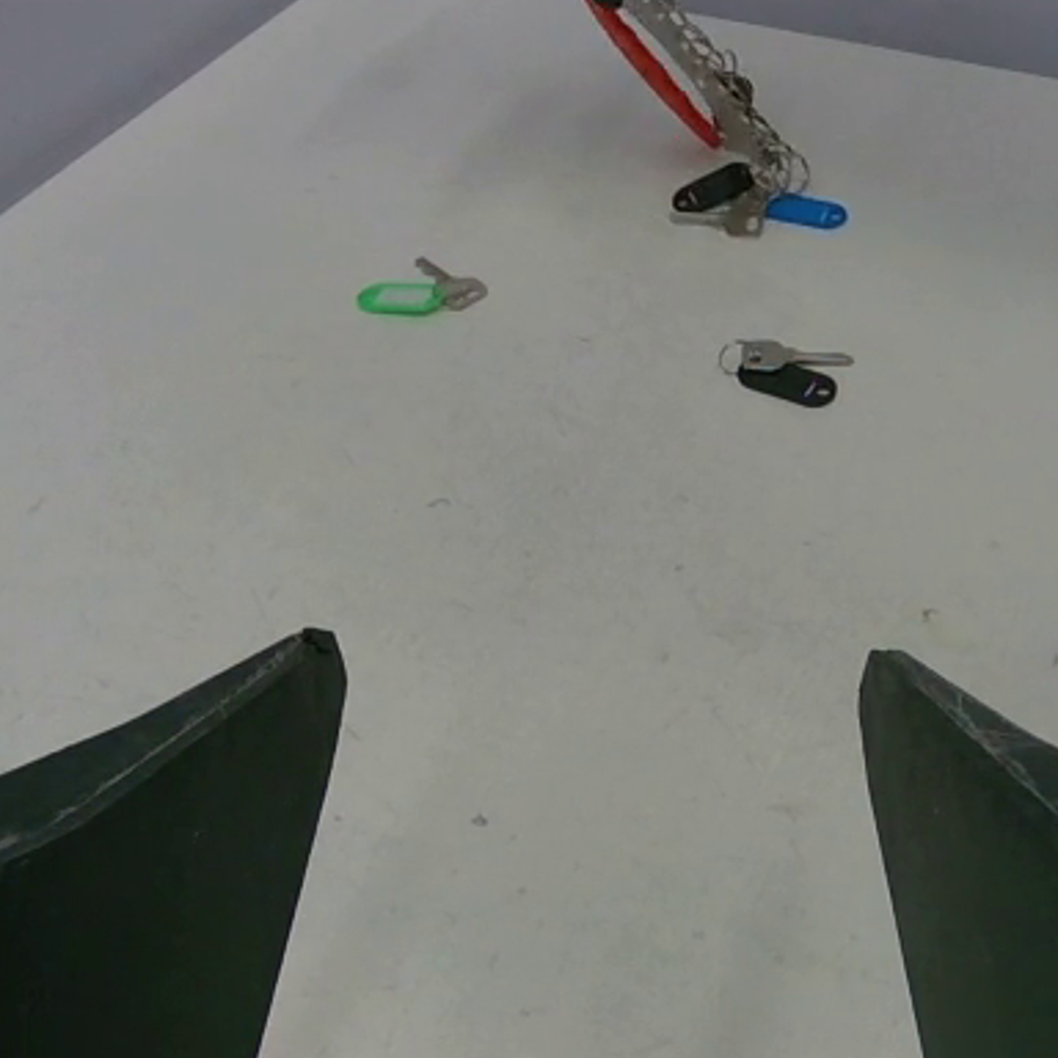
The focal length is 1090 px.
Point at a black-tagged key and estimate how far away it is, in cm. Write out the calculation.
Position in the image: (731, 180)
Edge pixels: (677, 208), (751, 172)
Size in pixels = √((751 − 677)² + (208 − 172)²) = 82 px
Actual size ≈ 4.7 cm
Depth = focal length × actual size / size in pixels = 1090 × 4.7 / 82 = 62.5 cm
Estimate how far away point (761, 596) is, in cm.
43.8
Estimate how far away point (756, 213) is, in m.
0.590
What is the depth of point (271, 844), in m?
0.124
